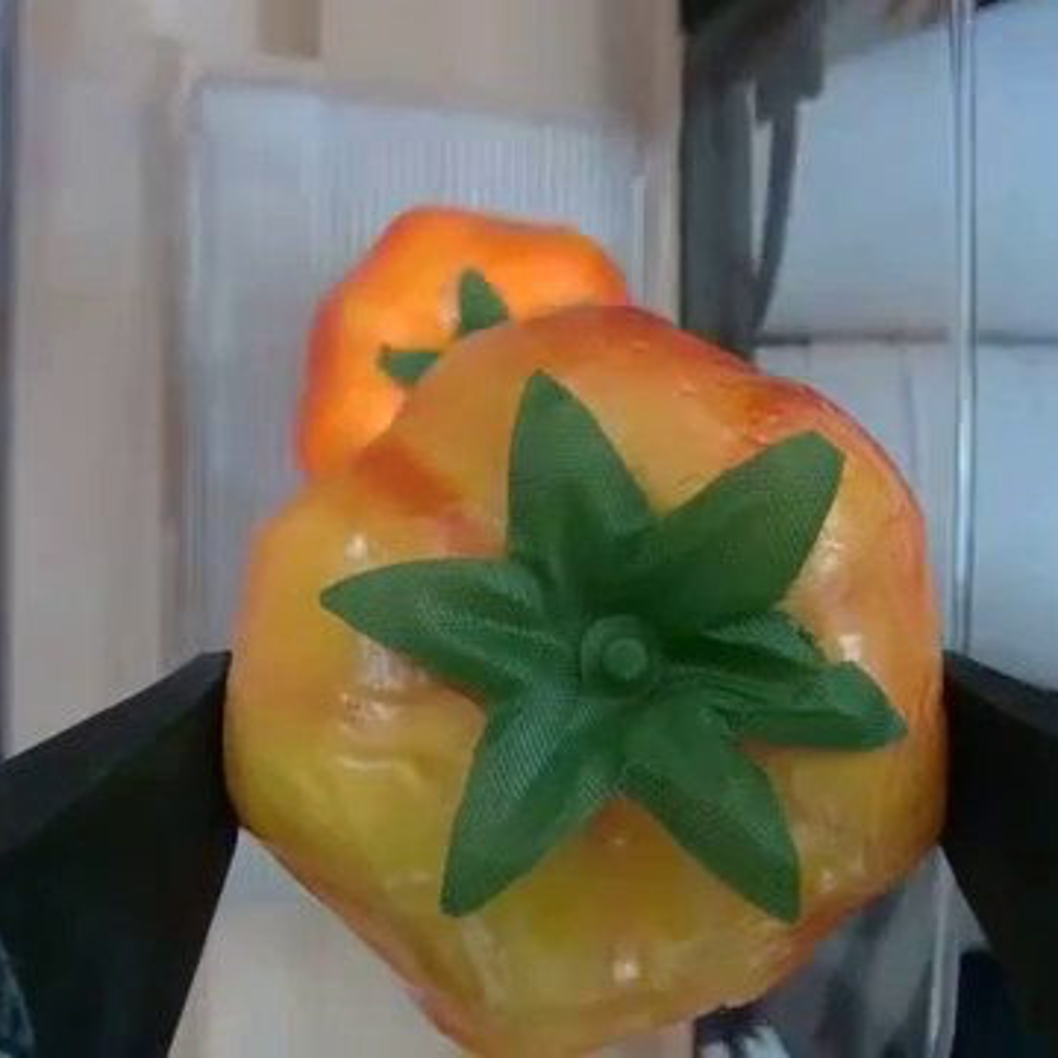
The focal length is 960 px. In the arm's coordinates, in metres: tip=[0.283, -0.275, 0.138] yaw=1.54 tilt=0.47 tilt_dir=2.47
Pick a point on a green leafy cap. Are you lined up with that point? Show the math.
Green leafy cap: at (618, 642)
Spot straight below the gripper: (581, 703)
Gap right in the image ≈ -0.006 m, ignoring height (the point only appears right of the landing spot because of the viewpoint)
Gap up in the image ≈ 0.009 m
Image right, in the arm's axes = (cos(yaw), sin(yaw)) = (cos(1.54), sin(1.54)) = (0.031, 1.000)
Image up, in the arm's axes = (-sin(yaw), cos(yaw)) = (-1.000, 0.031)
Move = gap right · image right + gap up · image up = -0.006 · (0.031, 1.000) + 0.009 · (-1.000, 0.031) = (-0.009, -0.006) m
New position = tip + move = (0.283, -0.275) + (-0.009, -0.006) = (0.274, -0.281) m
Distance to move = √((-0.009)² + (-0.006)²) = 0.011 m
Lined up (within 0.02 m)? 0.011 < 0.02, so yes
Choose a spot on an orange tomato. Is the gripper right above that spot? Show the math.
Orange tomato: at (389, 310)
Spot straight below the gripper: (581, 703)
Gap right in the image ≈ -0.009 m
Gap up in the image ≈ 0.063 m
Image right, in the arm's axes = (cos(yaw), sin(yaw)) = (cos(1.54), sin(1.54)) = (0.031, 1.000)
Image up, in the arm's axes = (-sin(yaw), cos(yaw)) = (-1.000, 0.031)
Move = gap right · image right + gap up · image up = -0.009 · (0.031, 1.000) + 0.063 · (-1.000, 0.031) = (-0.063, -0.007) m
New position = tip + move = (0.283, -0.275) + (-0.063, -0.007) = (0.220, -0.282) m
Distance to move = √((-0.063)² + (-0.007)²) = 0.063 m
Lined up (within 0.02 m)? 0.063 ≥ 0.02, so no
